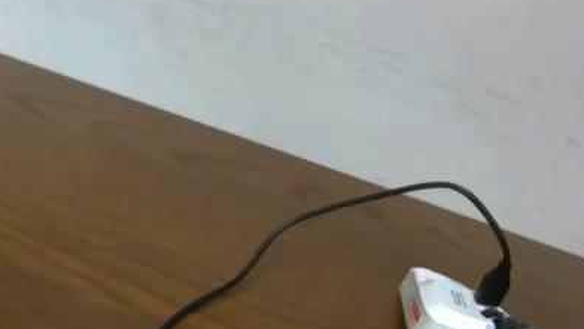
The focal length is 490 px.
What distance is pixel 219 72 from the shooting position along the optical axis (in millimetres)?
601

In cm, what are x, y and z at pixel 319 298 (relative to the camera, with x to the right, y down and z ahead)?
(2.1, 10.7, 38.5)

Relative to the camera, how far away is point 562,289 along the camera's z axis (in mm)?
526

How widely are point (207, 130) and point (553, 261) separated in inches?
16.93

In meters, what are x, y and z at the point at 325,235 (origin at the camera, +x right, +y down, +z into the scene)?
(0.031, 0.069, 0.471)

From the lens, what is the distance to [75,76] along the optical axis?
61.6 centimetres

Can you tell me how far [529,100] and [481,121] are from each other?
2.07 inches

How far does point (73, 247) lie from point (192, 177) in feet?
0.544

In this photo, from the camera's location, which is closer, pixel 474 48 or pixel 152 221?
pixel 152 221

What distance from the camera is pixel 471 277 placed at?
0.487 meters

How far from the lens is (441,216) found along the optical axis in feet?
1.947

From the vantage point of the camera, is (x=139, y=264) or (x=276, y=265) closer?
(x=139, y=264)

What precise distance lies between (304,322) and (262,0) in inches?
14.60

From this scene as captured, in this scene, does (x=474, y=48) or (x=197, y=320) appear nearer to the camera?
(x=197, y=320)

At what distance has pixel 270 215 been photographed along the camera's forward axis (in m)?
0.472

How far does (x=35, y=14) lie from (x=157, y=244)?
39.6 centimetres

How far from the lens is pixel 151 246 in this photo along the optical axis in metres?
0.372

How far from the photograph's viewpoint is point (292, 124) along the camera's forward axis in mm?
621

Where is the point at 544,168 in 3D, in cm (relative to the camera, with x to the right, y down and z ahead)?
(29.8, 0.7, 61.8)

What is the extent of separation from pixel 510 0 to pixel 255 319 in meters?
0.430

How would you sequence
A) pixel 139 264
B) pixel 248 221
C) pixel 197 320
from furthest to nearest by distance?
pixel 248 221, pixel 139 264, pixel 197 320

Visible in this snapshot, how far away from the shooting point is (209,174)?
503 millimetres

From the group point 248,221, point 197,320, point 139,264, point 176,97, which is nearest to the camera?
point 197,320
